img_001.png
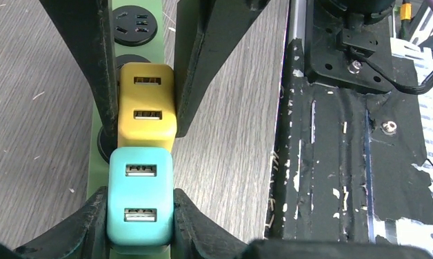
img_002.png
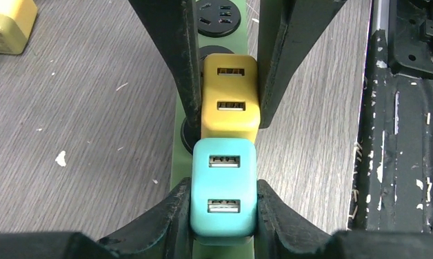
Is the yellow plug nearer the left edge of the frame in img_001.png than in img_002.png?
Yes
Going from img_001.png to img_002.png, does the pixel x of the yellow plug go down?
No
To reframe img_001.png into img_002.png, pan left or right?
Left
